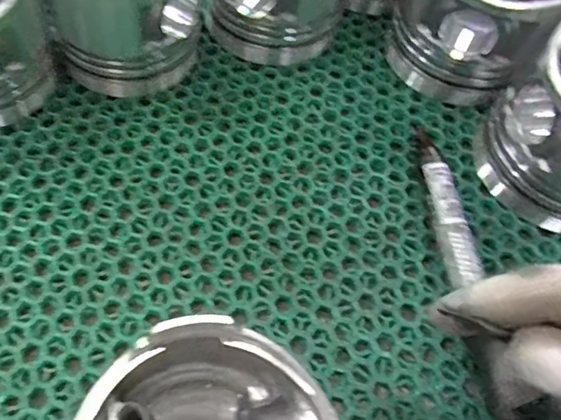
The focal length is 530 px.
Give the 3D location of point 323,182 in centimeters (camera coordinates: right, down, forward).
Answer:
(2.3, -1.6, 30.9)

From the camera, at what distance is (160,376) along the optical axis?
8.05 inches

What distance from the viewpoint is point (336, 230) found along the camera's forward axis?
0.974 ft

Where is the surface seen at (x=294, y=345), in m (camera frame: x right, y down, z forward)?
(0.005, 0.066, 0.263)

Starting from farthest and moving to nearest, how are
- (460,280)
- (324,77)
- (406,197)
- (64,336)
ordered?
(324,77) → (406,197) → (460,280) → (64,336)

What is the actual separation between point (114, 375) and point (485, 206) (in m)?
0.235

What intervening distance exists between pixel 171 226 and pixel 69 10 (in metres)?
0.131

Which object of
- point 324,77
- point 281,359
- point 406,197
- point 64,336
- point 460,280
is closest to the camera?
point 281,359

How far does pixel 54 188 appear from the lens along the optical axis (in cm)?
27.6

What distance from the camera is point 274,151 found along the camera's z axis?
313 mm

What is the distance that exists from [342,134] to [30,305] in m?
0.203

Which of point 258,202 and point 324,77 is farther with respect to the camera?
point 324,77

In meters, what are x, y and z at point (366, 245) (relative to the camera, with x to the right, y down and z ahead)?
(0.044, 0.019, 0.295)

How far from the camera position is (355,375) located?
0.262 metres

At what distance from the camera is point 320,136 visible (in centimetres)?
32.4

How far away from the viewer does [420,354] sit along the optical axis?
0.271 m

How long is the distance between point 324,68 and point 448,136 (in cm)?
8.7

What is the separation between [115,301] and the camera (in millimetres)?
252

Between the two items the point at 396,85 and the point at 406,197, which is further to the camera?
the point at 396,85

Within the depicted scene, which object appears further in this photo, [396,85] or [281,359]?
[396,85]

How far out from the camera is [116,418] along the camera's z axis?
0.176 metres

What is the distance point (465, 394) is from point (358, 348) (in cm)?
5.2

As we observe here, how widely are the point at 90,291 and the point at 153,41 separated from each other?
14.1 cm
